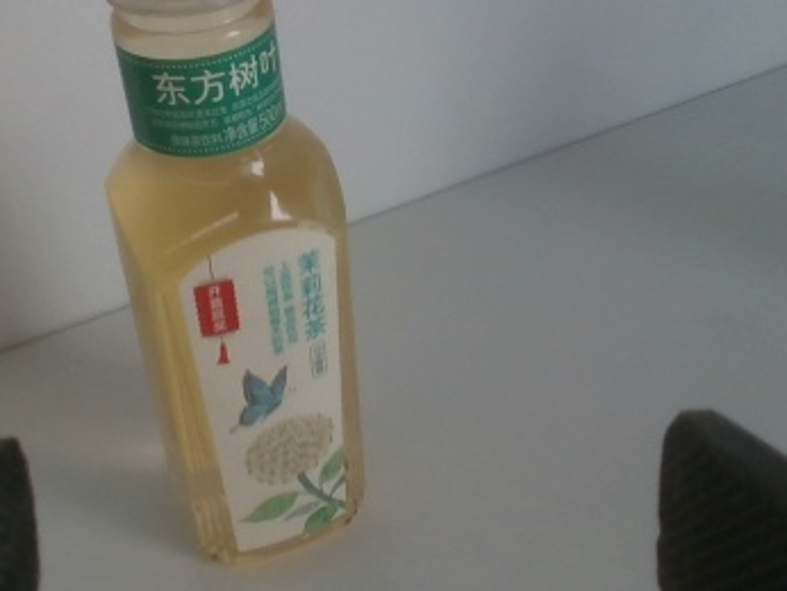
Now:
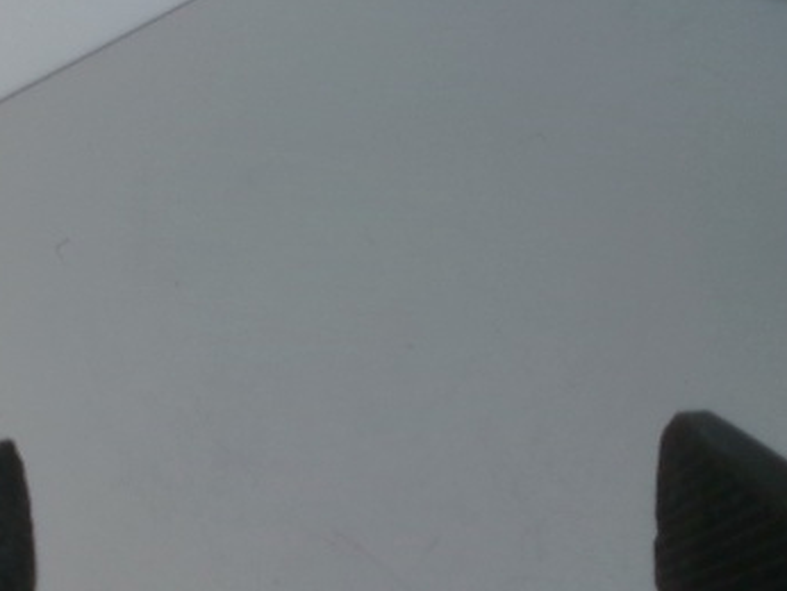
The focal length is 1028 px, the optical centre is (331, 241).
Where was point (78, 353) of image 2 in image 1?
out of view
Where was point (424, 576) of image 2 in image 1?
out of view
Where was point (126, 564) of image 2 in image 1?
out of view
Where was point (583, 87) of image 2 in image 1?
hidden
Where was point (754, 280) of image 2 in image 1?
out of view
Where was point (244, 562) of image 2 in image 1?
out of view
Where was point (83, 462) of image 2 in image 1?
out of view
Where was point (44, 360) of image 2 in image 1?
out of view
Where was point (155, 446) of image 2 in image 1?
out of view
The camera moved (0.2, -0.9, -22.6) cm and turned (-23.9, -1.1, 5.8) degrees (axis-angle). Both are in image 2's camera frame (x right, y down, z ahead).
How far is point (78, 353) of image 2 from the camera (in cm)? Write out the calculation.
In image 1: out of view, so can't triangulate
Depth ≈ 54.0 cm
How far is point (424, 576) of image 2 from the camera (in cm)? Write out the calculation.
In image 1: out of view, so can't triangulate
Depth ≈ 45.7 cm
